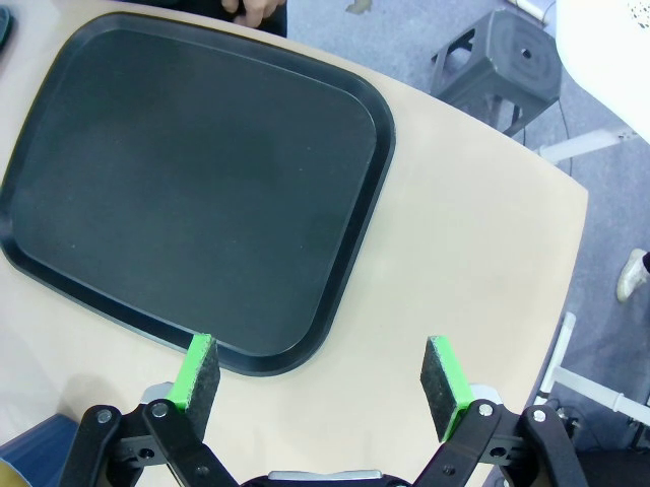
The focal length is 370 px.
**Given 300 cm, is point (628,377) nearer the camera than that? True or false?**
true

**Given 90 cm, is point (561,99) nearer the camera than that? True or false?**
false

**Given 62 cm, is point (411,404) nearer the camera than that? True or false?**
true

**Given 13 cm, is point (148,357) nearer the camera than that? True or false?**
false

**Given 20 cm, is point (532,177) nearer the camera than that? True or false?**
false

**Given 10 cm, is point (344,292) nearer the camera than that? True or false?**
false

